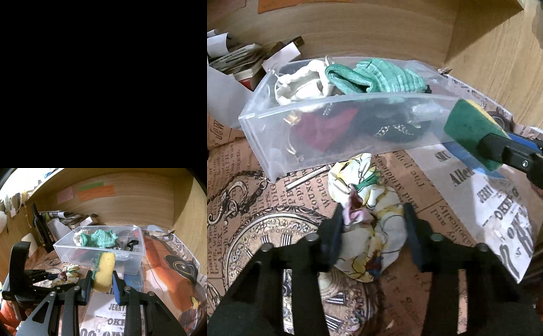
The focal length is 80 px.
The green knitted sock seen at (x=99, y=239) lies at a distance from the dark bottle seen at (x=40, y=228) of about 31.6 cm.
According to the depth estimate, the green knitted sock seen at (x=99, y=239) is 22.5 cm from the camera.
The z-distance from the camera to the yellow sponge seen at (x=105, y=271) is 11.0 cm.
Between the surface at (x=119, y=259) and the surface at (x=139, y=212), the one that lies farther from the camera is the surface at (x=139, y=212).
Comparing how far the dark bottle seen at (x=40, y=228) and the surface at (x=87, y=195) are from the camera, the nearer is the dark bottle seen at (x=40, y=228).
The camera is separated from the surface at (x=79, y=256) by 21.0 cm.
